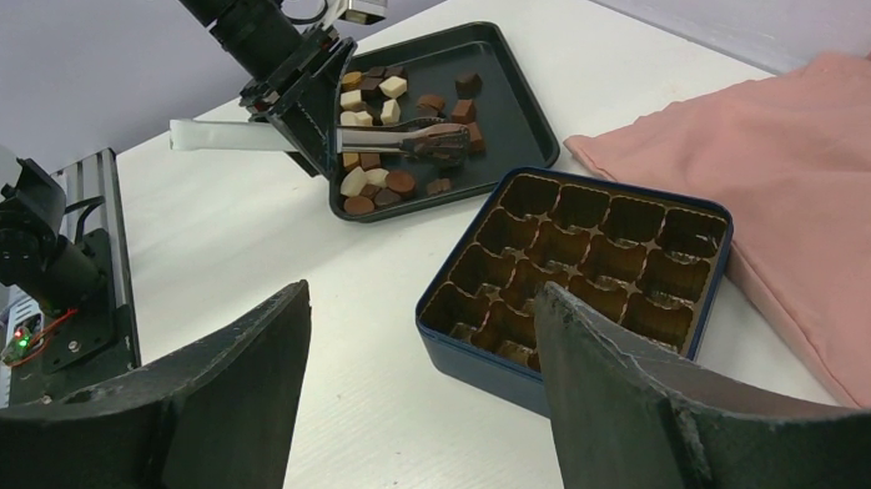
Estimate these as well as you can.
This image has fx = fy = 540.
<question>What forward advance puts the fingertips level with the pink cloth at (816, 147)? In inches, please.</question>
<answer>9.5</answer>
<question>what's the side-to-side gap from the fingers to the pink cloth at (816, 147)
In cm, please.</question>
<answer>31.5 to the right</answer>
